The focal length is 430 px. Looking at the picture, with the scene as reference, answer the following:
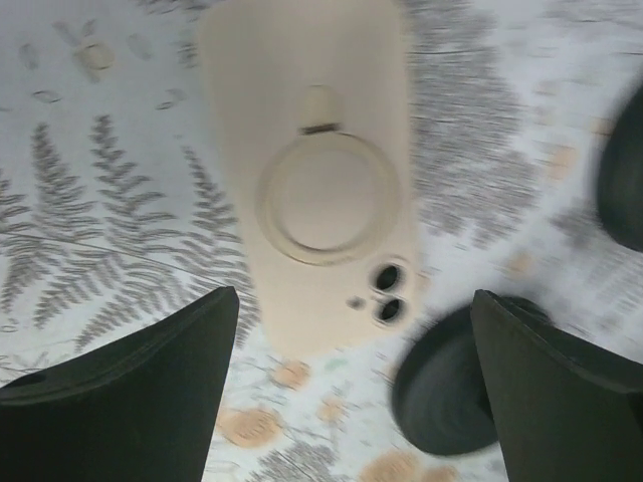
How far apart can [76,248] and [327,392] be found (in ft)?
0.458

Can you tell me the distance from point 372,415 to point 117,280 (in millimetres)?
157

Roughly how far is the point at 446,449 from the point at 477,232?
0.139 meters

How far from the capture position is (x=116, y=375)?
0.271ft

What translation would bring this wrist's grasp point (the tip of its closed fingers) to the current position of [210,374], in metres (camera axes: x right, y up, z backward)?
(-0.044, -0.018, 0.023)

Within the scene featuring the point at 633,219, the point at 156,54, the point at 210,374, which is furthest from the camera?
the point at 633,219

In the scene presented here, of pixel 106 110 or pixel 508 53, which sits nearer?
pixel 106 110

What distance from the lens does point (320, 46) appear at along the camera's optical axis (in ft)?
0.538

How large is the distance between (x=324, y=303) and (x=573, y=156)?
0.146 metres

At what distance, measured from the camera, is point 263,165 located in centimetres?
17.8

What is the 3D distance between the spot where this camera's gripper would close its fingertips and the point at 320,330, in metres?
0.075

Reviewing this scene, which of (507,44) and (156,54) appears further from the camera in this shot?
(507,44)

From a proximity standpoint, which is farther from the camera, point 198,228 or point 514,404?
point 198,228

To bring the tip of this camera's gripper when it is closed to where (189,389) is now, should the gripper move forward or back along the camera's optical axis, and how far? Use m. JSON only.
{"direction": "back", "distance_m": 0.038}

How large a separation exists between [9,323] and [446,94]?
203 millimetres

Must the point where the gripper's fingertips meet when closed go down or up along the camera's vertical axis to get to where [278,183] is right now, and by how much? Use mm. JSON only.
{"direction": "up", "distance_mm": 44}

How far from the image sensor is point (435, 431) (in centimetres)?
24.6

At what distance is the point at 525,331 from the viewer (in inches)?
3.93

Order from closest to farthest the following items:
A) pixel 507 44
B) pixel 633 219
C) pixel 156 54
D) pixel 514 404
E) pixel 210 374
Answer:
pixel 514 404 → pixel 210 374 → pixel 156 54 → pixel 507 44 → pixel 633 219

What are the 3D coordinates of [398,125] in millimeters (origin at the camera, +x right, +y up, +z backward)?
(33, 50, -183)

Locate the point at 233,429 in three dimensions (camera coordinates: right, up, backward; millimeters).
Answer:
(-46, -100, -232)

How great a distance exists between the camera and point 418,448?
0.836ft

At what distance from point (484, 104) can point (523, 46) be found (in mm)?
29

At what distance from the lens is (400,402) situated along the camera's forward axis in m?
0.236

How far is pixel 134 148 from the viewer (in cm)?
16.6

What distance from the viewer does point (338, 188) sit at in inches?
7.42

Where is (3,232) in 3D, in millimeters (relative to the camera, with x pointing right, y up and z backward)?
(-116, 3, -169)
